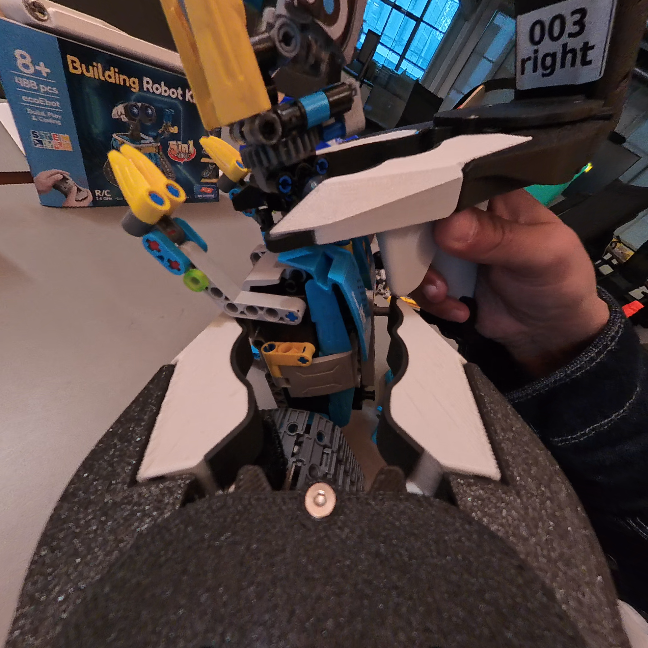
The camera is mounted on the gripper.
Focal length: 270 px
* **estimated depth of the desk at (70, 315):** 20.1 centimeters
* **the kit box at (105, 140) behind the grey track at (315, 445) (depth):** 12.6 centimeters
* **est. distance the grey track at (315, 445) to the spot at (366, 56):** 458.6 centimeters
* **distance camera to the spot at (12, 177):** 26.3 centimeters
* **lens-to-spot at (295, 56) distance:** 7.2 centimeters
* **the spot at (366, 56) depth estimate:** 328.2 centimeters
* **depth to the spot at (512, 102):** 14.5 centimeters
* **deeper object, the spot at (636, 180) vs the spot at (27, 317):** The spot at (636, 180)
